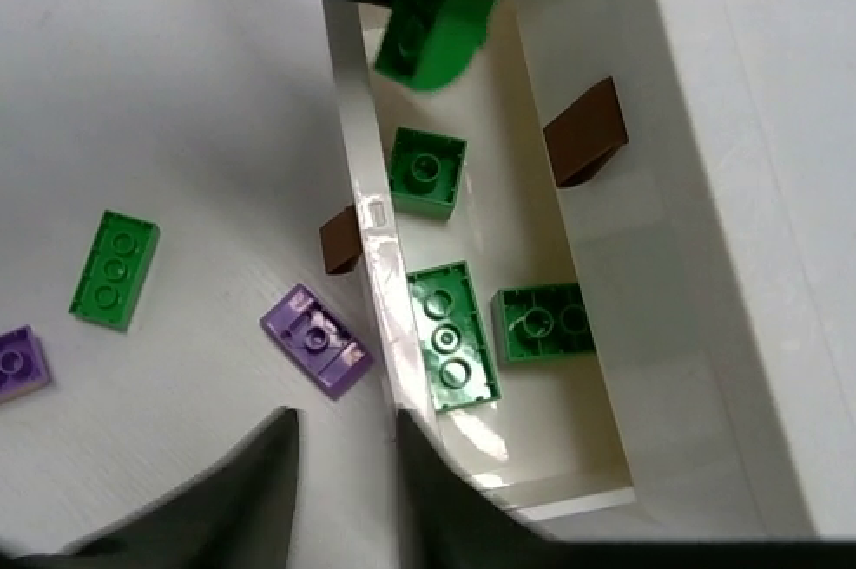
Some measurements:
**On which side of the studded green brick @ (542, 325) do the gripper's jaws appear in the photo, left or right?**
left

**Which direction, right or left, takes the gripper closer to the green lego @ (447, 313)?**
right

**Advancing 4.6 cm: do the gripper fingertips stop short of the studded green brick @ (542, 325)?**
Yes

